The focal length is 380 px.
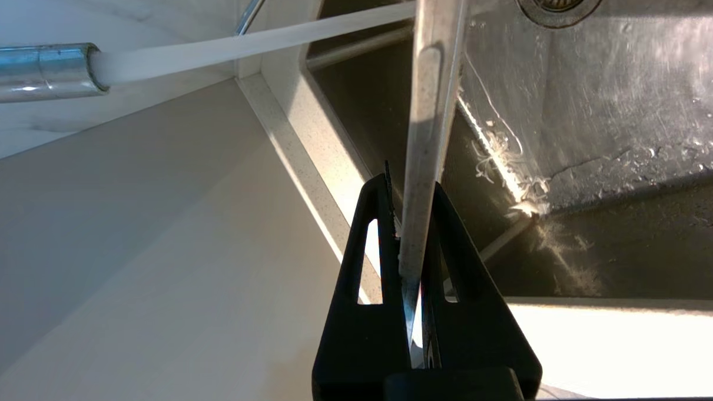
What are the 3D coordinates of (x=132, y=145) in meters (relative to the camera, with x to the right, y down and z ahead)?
(-0.366, -0.090, 0.626)

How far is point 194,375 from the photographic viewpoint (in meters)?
0.595

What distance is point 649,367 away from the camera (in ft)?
0.887

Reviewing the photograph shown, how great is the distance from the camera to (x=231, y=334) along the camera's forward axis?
621mm

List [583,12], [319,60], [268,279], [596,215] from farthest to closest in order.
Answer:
[268,279]
[319,60]
[596,215]
[583,12]

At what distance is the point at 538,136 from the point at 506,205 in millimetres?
128

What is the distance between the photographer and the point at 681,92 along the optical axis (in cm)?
36.9

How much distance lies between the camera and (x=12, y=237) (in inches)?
21.71

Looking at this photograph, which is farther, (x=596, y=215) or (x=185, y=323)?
(x=185, y=323)

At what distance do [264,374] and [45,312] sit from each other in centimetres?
32.9

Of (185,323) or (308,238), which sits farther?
(308,238)

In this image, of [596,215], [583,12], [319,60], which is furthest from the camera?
[319,60]

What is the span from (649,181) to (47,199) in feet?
2.664

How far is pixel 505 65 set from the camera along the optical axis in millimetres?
536

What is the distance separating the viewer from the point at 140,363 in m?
0.574

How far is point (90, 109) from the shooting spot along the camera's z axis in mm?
572

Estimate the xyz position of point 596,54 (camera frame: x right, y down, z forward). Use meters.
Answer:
(0.276, -0.168, 0.427)

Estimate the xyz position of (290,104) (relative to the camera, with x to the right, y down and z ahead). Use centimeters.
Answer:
(-11.3, -16.5, 65.5)

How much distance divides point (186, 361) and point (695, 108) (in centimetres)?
72.7

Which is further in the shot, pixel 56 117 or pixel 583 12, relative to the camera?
pixel 56 117

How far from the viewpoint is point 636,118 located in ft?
1.362

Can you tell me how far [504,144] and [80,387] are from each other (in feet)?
2.358

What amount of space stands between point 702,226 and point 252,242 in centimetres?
60.6
